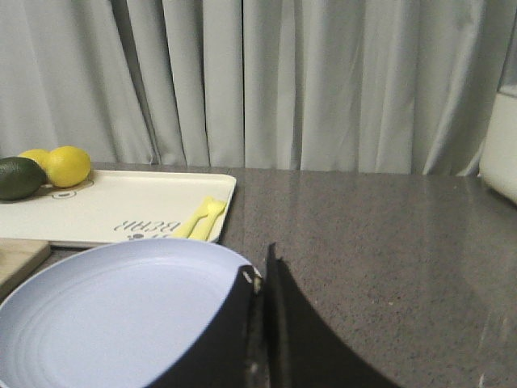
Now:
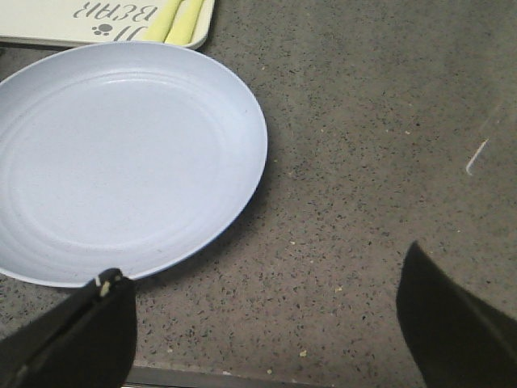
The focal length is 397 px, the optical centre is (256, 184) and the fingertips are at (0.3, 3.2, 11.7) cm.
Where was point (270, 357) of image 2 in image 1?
out of view
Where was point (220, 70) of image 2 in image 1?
[230, 255]
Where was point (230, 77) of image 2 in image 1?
[238, 259]
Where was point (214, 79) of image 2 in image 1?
[224, 262]
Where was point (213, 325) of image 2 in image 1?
out of view
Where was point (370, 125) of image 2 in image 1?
[357, 298]
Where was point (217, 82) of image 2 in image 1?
[226, 263]
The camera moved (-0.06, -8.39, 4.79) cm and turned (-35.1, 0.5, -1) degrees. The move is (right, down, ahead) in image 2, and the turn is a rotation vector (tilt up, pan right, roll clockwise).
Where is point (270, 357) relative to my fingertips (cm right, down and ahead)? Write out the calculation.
Match in image 1: out of view, so can't triangulate
Depth ≈ 23.6 cm
Right of the camera = (x - centre x) × depth / focal length = (270 - 256) × 23.6 / 397 = 0.8 cm
Down from the camera = (y - centre y) × depth / focal length = (357 - 184) × 23.6 / 397 = 10.3 cm
From the fingertips = (right, down, depth) - fingertips = (0.8, 10.3, 23.6) - (0.3, 3.2, 11.7) = (0.5, 7.1, 11.9) cm
Would the fingertips close on that exact spot? no
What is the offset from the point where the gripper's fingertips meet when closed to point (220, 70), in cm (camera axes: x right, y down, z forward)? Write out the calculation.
Match in image 1: (230, 255)
Lens distortion: small
Without the rotation = (230, 255) rotated by (35.1, -0.5, 1) degrees = (225, -1)
Disparity in y = -1 - 70 = -71 px
Pixels from centre = -1 - 184 = -185 px
Depth = (focal length × move down - pixels from centre × move ahead) / disparity = (397 × (-8.39) - (-185) × 4.79) / (-71) = (-3330.83 - (-886.15)) / (-71) = -2444.68 / (-71) = 34.4 cm
Right of the camera = (x - centre x) × depth / focal length = (220 - 256) × 34.4 / 397 = -3.1 cm
Down from the camera = (y - centre y) × depth / focal length = (70 - 184) × 34.4 / 397 = -9.9 cm
From the fingertips = (right, down, depth) - fingertips = (-3.1, -9.9, 34.4) - (0.3, 3.2, 11.7) = (-3.4, -13.1, 22.7) cm
Would the fingertips close on that exact spot? no
